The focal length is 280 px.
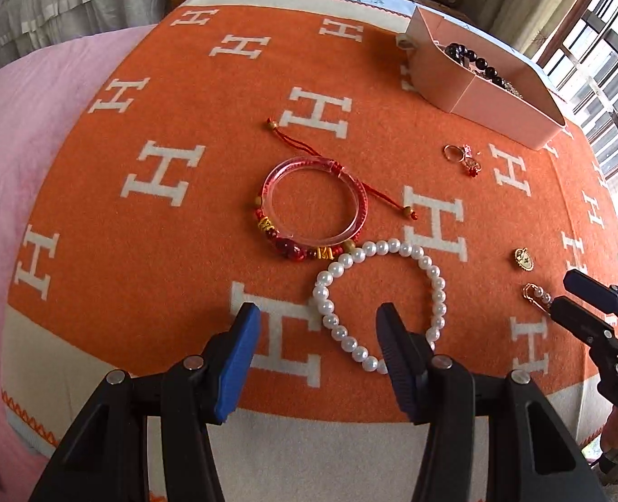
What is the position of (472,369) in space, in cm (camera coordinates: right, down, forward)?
(9.5, 7.1, 13.2)

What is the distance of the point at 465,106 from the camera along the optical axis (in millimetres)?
188

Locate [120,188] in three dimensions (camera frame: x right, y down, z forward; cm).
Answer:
(-11.8, -3.7, 14.2)

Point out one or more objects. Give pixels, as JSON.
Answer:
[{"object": "white pearl bracelet", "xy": [383, 301]}, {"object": "red beaded cord bracelet", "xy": [313, 202]}]

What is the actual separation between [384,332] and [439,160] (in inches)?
5.33

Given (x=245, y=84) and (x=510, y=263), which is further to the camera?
(x=245, y=84)

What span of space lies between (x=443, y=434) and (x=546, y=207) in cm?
24.0

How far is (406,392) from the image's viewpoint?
77 mm

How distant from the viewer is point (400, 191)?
0.16 metres

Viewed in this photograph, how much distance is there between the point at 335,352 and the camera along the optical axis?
130 millimetres

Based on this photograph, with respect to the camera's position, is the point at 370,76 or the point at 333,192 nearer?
the point at 333,192

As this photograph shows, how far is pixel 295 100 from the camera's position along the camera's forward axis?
0.18 m

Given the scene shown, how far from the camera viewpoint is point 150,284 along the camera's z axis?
0.13 metres

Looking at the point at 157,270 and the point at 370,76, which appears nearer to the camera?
the point at 157,270

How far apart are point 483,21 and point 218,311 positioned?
1.11m

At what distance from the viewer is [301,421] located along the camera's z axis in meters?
0.12

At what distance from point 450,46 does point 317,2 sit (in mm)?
185

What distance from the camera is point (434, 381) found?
0.236 feet
